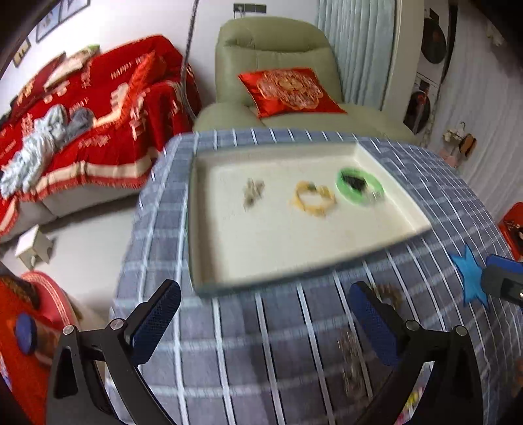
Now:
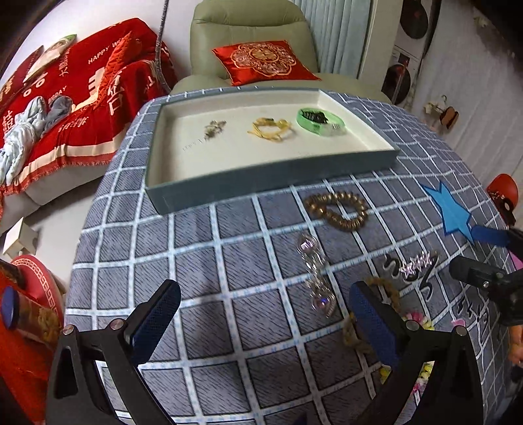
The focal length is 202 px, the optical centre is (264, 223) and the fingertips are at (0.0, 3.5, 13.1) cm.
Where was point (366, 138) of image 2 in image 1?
[408, 212]
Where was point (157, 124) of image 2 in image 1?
[190, 182]
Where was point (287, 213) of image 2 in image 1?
[330, 305]
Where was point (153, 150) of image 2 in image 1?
[190, 223]
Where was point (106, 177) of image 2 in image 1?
[136, 241]
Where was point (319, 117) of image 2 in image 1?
[360, 183]
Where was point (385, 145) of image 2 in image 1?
[424, 221]
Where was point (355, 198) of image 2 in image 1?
[392, 289]
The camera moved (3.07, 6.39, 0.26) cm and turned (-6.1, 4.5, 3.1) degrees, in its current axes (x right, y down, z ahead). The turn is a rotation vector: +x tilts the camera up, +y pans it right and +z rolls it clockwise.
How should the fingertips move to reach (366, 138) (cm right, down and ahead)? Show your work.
In image 1: (408, 212)
Lens distortion: too large to triangulate
Depth ≈ 25.7 cm
Right of the camera ≈ 15.5 cm
Down from the camera ≈ -12.8 cm
Offset = (right, down, depth) − fingertips = (15.5, -12.8, 25.7) − (0.0, 3.5, 13.1) = (15.5, -16.3, 12.6) cm
Would closing now pinch that exact spot? no
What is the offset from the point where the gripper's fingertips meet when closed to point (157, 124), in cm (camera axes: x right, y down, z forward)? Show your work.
In image 1: (190, 182)
Lens distortion: too large to triangulate
Depth ≈ 21.3 cm
Right of the camera ≈ -13.9 cm
Down from the camera ≈ -13.0 cm
Offset = (right, down, depth) − fingertips = (-13.9, -13.0, 21.3) − (0.0, 3.5, 13.1) = (-13.9, -16.5, 8.2) cm
Would closing now pinch that exact spot? no
